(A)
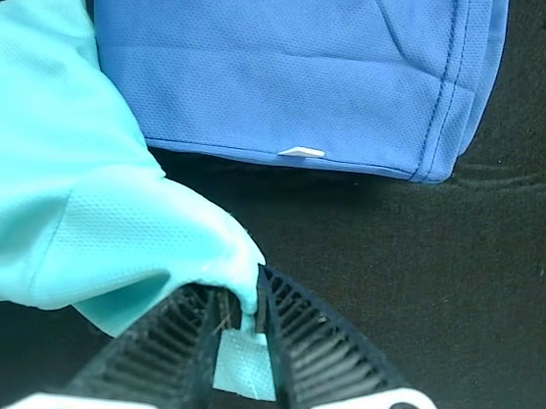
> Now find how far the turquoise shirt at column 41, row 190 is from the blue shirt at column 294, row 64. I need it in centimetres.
12.1
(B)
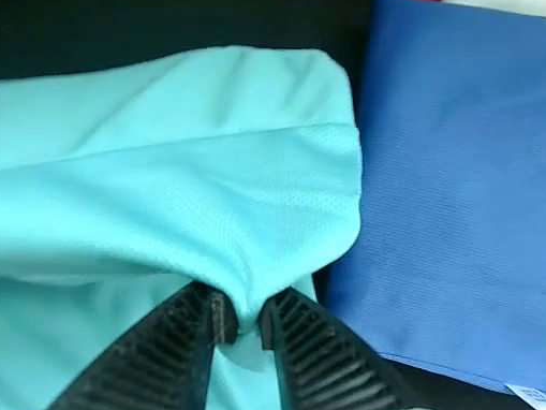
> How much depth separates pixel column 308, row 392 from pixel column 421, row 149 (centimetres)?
10.0
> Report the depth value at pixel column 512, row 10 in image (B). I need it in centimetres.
20.0
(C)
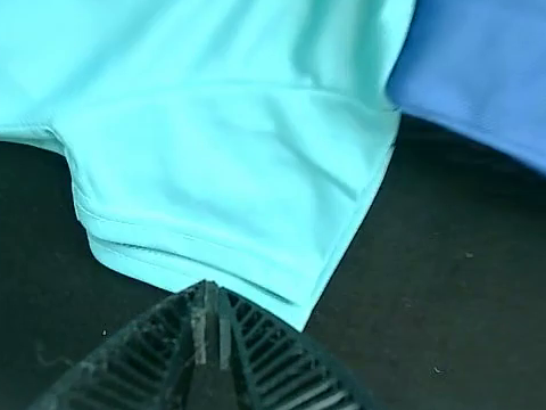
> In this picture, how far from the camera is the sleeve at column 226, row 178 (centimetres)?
23.2
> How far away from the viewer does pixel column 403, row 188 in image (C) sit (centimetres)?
24.4
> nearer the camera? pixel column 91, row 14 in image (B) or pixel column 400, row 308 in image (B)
pixel column 400, row 308 in image (B)
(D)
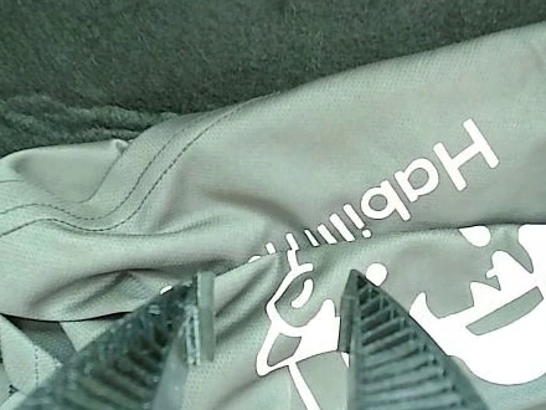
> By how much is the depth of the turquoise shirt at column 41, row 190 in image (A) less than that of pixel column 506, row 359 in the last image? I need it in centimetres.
7.6
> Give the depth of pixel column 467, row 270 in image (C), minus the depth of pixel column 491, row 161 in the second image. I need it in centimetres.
6.6
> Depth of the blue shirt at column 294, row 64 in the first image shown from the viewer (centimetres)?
20.2
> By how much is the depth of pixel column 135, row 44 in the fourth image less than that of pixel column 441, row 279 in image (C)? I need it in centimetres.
4.9
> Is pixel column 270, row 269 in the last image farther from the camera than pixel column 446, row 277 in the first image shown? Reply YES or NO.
NO
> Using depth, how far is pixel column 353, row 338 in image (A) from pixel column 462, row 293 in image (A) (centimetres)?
21.9
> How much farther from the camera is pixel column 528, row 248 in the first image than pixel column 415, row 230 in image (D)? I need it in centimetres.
8.8
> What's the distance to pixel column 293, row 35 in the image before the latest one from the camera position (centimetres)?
21.9
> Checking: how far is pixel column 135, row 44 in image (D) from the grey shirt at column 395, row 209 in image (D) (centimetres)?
11.2
